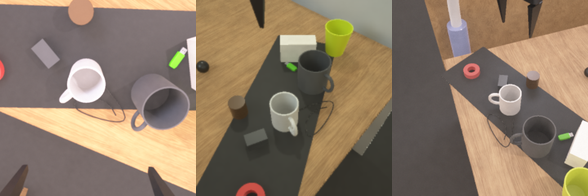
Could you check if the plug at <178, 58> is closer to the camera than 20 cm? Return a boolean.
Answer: false
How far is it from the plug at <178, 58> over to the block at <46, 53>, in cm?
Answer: The block at <46, 53> lies at a distance from the plug at <178, 58> of about 28.0 cm.
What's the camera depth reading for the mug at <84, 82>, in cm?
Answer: The mug at <84, 82> is at a depth of 43.7 cm.
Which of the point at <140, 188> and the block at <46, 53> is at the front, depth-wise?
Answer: Checking the point at <140, 188> against the block at <46, 53>, the one with less depth is the block at <46, 53>.
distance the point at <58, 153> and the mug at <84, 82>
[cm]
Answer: Going straight from the point at <58, 153> to the mug at <84, 82> covers 120.2 cm.
